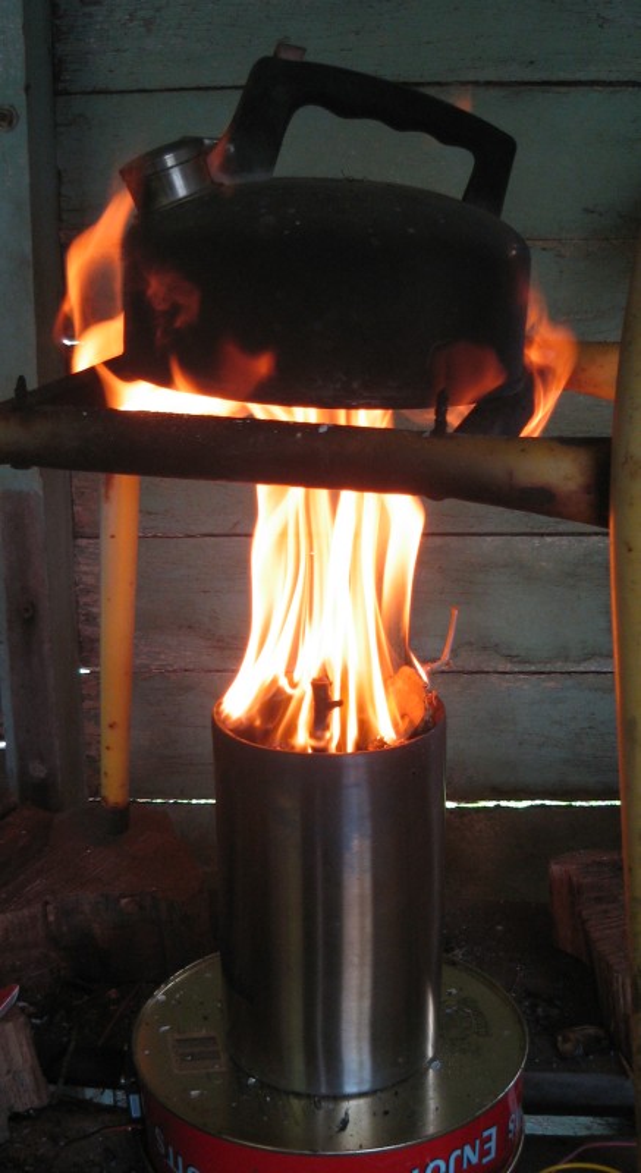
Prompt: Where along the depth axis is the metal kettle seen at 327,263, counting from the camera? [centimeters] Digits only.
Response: 85.9

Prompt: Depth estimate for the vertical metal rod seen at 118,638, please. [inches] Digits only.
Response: 46.8

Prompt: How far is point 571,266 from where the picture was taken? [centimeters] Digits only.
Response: 125.0

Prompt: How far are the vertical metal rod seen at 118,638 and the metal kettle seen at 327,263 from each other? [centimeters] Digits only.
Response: 40.7

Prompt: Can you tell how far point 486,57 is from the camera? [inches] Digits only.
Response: 48.0

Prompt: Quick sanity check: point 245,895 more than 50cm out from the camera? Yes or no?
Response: yes

